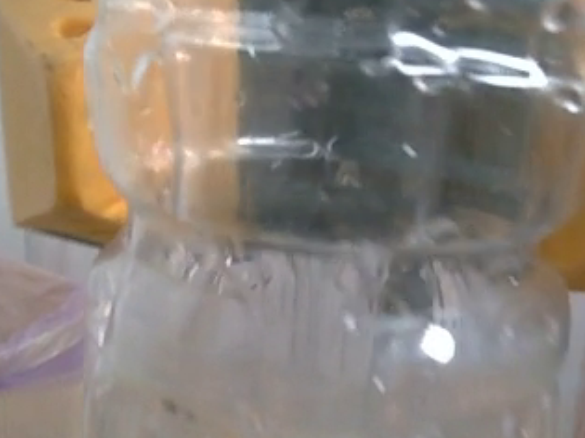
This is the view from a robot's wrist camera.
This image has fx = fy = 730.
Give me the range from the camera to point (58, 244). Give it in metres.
0.842
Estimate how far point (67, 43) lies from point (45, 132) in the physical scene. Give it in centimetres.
1.1
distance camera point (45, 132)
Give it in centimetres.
7.9
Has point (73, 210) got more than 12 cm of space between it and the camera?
no
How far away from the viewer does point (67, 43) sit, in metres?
0.082
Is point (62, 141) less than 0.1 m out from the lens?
yes
